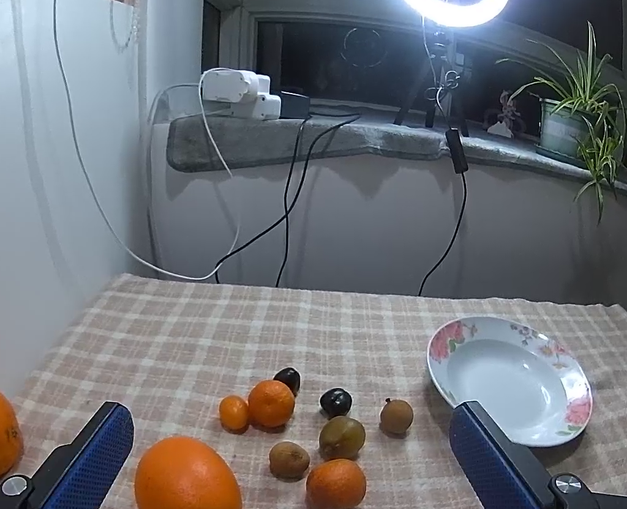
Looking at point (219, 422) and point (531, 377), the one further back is point (531, 377).
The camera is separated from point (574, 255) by 61.6 centimetres.
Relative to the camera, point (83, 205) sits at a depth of 39.7 centimetres.
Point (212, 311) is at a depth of 41.6 centimetres.
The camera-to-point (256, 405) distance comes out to 27.0 centimetres.
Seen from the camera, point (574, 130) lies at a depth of 56.0 centimetres.
